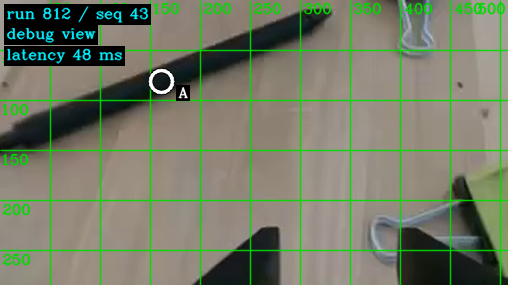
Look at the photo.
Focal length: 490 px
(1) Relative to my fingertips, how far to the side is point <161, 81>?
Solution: left: 2.4 inches
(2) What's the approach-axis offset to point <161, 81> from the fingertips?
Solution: 3.7 inches
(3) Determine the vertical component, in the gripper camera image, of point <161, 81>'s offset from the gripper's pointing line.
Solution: up: 0.7 inches
